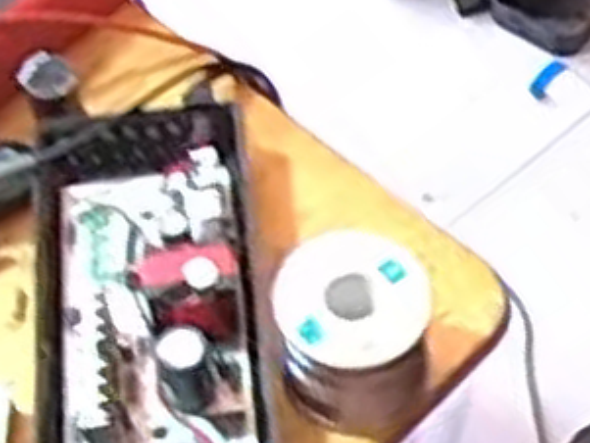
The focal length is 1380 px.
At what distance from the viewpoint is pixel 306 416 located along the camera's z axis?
0.501 m

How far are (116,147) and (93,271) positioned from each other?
0.056m

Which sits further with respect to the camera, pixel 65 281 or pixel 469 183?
pixel 469 183

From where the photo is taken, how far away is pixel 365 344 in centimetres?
45.9

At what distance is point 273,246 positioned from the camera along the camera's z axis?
0.540 m

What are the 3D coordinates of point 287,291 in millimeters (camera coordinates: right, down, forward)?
(-3, 24, 470)

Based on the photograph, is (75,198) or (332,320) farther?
(75,198)

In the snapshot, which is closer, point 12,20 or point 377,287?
point 377,287

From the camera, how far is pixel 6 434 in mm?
496

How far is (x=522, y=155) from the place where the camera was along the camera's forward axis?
1.223 metres

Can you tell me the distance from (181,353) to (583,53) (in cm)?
88.1

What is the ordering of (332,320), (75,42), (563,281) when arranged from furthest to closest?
(563,281), (75,42), (332,320)

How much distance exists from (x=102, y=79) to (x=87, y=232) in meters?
0.086

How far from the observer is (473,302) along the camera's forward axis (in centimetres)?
52.1

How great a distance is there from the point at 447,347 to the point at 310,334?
0.243 feet

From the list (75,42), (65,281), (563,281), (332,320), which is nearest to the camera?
(332,320)

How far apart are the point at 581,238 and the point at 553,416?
0.571ft

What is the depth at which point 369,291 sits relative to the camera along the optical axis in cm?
47.3

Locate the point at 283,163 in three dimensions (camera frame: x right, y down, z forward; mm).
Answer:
(-5, -24, 567)

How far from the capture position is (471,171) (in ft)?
3.996

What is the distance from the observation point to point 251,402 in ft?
1.616

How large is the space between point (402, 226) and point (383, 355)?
0.094 meters

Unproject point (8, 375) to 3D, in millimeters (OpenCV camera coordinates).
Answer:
(-110, 59, 532)
